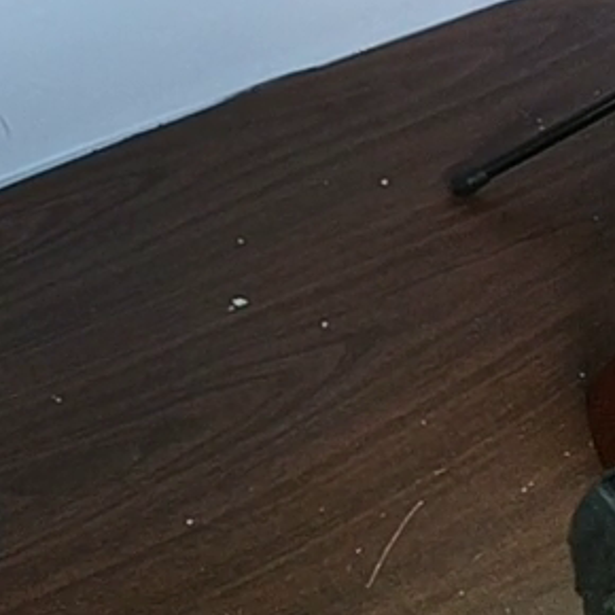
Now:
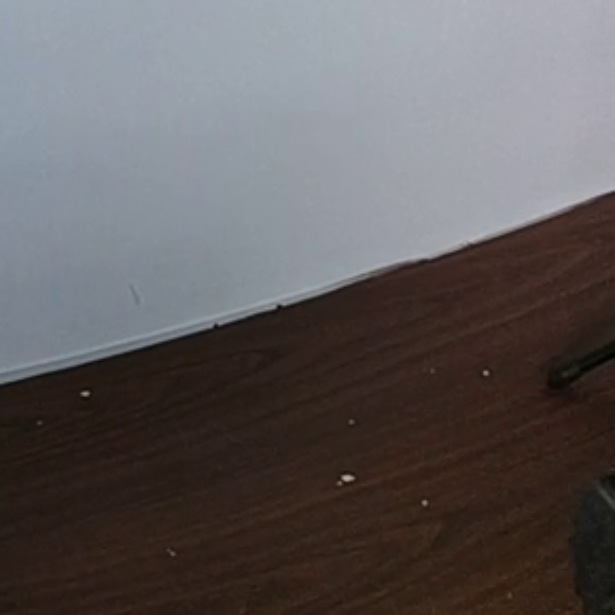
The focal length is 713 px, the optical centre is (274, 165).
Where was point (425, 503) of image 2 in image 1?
[325, 325]
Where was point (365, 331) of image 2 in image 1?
[252, 145]
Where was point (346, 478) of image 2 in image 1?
[238, 302]
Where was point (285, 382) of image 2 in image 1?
[168, 204]
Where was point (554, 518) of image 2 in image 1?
[468, 335]
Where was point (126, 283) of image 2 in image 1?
out of view
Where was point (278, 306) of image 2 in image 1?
[159, 125]
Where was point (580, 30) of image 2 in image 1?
out of view
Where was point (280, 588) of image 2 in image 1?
[175, 428]
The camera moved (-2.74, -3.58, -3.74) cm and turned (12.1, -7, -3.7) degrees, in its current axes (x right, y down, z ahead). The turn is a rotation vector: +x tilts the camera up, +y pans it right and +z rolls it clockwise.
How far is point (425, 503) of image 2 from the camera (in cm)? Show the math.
Same point in image 1: (325, 325)
Lens distortion: too large to triangulate
Depth by eye ≈ 42.5 cm
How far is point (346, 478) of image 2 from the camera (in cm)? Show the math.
Same point in image 1: (238, 302)
Lens distortion: too large to triangulate
Depth by eye ≈ 44.8 cm
